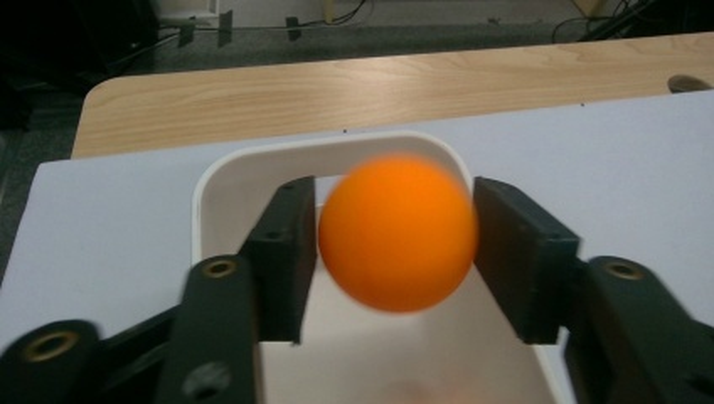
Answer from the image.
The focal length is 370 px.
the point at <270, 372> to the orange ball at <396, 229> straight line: 13.9 centimeters
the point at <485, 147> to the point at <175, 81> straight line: 26.2 centimeters
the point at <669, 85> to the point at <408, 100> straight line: 26.9 centimeters
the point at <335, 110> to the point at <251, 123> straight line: 7.0 centimeters
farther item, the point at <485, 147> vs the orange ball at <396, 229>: the point at <485, 147>
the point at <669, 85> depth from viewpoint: 36.1 centimeters
